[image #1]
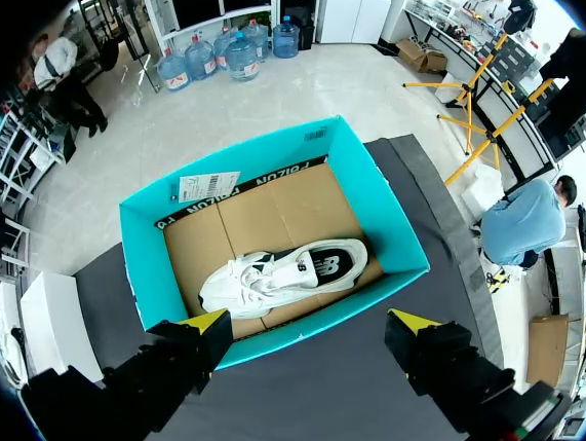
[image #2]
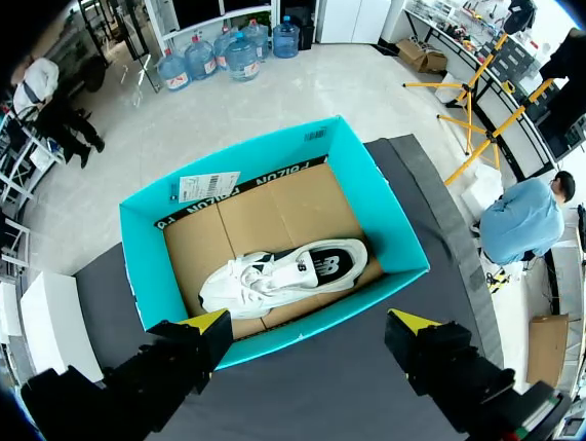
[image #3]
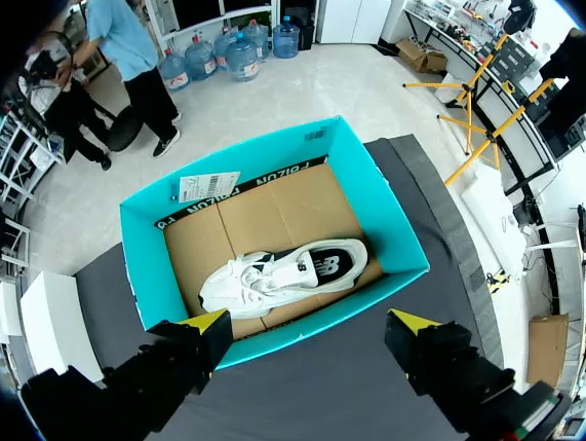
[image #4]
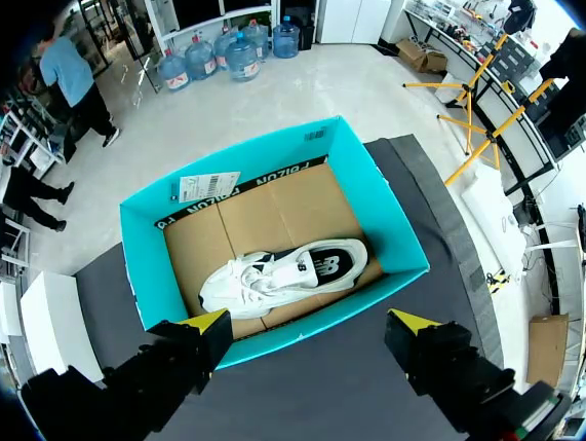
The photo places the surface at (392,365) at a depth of 34cm.
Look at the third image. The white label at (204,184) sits 35cm from the camera.
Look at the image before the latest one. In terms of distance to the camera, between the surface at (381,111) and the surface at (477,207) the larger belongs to the surface at (381,111).
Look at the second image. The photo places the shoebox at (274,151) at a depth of 36cm.
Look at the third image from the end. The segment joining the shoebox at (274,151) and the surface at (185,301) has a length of 33cm.
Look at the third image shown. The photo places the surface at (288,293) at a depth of 30cm.
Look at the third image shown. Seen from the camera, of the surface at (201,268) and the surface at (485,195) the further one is the surface at (485,195).
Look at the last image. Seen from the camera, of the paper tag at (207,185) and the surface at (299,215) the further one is the surface at (299,215).
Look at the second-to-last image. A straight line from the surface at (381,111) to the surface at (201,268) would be 182cm long.
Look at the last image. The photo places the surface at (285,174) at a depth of 45cm.
